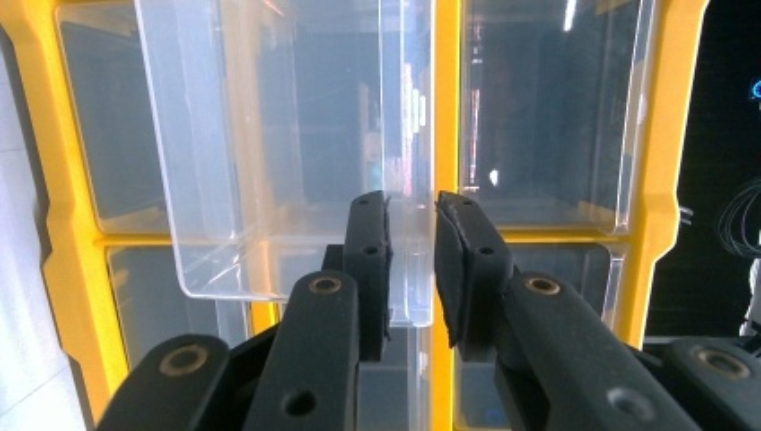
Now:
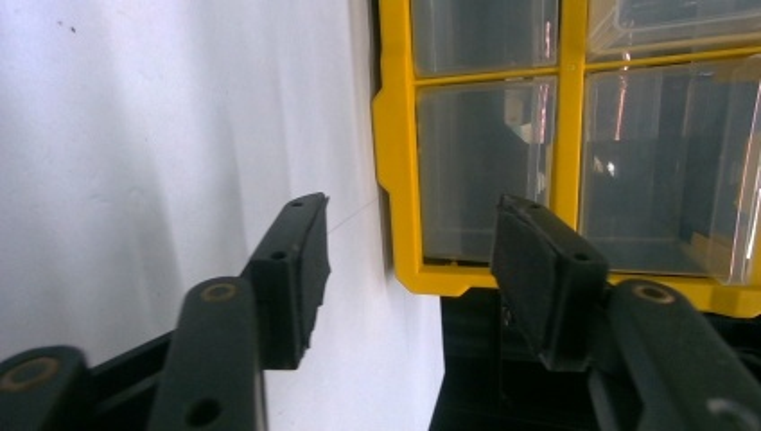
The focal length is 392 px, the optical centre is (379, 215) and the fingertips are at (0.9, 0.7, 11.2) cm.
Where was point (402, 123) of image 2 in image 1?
[84, 289]
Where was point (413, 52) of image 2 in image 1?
[94, 210]
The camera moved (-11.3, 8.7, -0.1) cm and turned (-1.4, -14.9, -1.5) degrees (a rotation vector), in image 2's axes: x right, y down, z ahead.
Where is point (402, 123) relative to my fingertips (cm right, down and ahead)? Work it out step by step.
In image 1: (84, 289)
Lens distortion: small
Corrected for the turn = (84, 289) rotated by (1.4, 14.9, 1.5) degrees = (219, 264)
Shift in x = 219 - 402 = -183 px
Pixels from centre = 219 - 379 = -160 px
Depth = (focal length * move right - pixels from centre * move ahead) / shift = (392 * (-11.3) - (-160) * (-0.1)) / (-183) = (-4429.6 - 16) / (-183) = -4445.6 / (-183) = 24.3 cm
Right of the camera = (x - centre x) * depth / focal length = (402 - 379) * 24.3 / 392 = 1.4 cm
Down from the camera = (y - centre y) * depth / focal length = (123 - 215) * 24.3 / 392 = -5.7 cm
Offset = (right, down, depth) - fingertips = (1.4, -5.7, 24.3) - (0.9, 0.7, 11.2) = (0.5, -6.4, 13.1) cm
Between the fingers? no
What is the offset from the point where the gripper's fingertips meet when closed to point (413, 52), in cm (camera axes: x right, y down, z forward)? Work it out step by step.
In image 1: (94, 210)
Lens distortion: small
Corrected for the turn = (94, 210) rotated by (1.4, 14.9, 1.5) degrees = (228, 196)
Shift in x = 228 - 413 = -185 px
Pixels from centre = 228 - 379 = -151 px
Depth = (focal length * move right - pixels from centre * move ahead) / shift = (392 * (-11.3) - (-151) * (-0.1)) / (-185) = (-4429.6 - 15.1) / (-185) = -4444.7 / (-185) = 24.0 cm
Right of the camera = (x - centre x) * depth / focal length = (413 - 379) * 24.0 / 392 = 2.1 cm
Down from the camera = (y - centre y) * depth / focal length = (52 - 215) * 24.0 / 392 = -10.0 cm
Offset = (right, down, depth) - fingertips = (2.1, -10.0, 24.0) - (0.9, 0.7, 11.2) = (1.2, -10.7, 12.8) cm
Between the fingers? no
